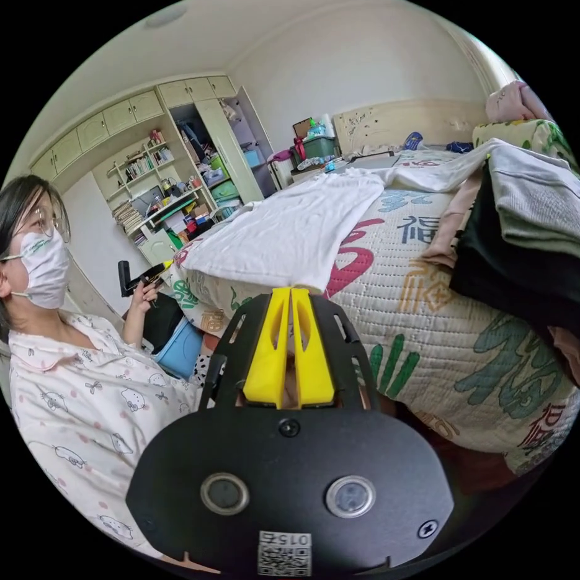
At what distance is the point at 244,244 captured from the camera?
442mm

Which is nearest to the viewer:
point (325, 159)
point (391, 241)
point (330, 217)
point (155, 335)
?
point (391, 241)

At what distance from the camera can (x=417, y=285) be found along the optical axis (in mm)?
189

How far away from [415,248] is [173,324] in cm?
103.5

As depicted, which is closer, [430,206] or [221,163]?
[430,206]

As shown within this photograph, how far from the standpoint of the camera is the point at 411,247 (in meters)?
0.228

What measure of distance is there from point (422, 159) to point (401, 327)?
54.17 inches

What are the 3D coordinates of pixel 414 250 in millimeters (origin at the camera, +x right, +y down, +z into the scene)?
(186, -59, 220)

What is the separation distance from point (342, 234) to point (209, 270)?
329 mm

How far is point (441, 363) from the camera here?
150mm

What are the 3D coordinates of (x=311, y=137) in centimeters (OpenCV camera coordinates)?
(33.2, -236.9, 209.8)

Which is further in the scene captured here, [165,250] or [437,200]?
[165,250]

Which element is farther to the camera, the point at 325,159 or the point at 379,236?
the point at 325,159

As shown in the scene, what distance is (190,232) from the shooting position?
2983mm

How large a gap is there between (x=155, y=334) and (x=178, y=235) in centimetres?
265.2

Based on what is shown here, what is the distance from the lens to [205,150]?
252.6cm

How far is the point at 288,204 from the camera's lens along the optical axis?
571mm

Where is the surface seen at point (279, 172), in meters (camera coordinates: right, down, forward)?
(-0.194, -2.138, 2.760)

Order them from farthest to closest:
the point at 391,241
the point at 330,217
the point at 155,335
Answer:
the point at 155,335
the point at 330,217
the point at 391,241

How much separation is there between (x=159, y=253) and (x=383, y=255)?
3102 mm

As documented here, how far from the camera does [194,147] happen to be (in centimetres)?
226.1

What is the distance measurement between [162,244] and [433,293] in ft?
10.481

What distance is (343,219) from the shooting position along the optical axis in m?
0.311
